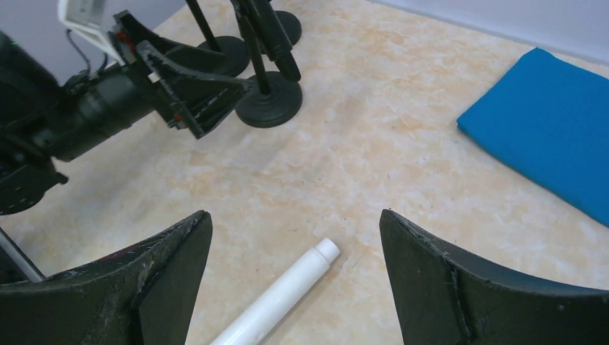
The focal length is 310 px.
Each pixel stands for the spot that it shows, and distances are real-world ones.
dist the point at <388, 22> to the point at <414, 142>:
27.9 cm
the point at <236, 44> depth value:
57.8 cm
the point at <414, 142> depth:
44.4 cm
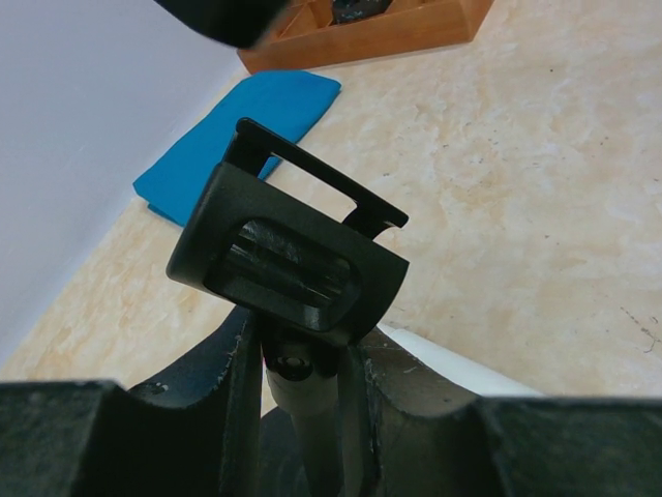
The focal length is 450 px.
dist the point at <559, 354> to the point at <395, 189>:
19.0 cm
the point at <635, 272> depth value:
26.3 cm
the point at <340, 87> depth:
54.2 cm
